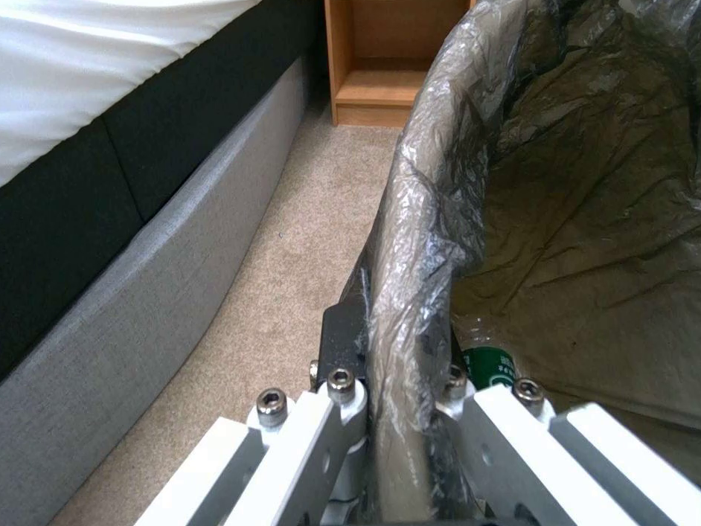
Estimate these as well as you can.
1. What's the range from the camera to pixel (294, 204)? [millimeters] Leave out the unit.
806
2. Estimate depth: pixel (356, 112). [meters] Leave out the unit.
1.048
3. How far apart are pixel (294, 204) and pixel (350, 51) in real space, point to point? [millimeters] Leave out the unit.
528
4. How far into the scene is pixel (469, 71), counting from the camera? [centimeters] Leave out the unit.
14.2
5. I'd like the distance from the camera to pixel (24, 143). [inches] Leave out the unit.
13.3
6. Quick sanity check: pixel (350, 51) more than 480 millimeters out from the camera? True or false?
True.
